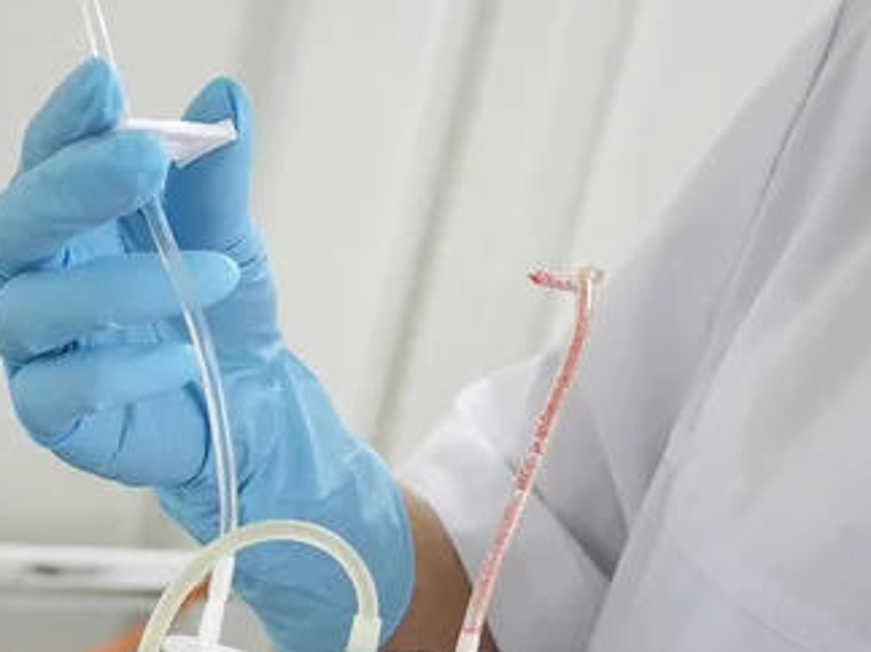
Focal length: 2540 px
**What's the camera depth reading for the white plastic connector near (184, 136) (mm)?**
585 mm

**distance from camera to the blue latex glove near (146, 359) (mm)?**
606 mm

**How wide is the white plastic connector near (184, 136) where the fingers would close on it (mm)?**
10 mm

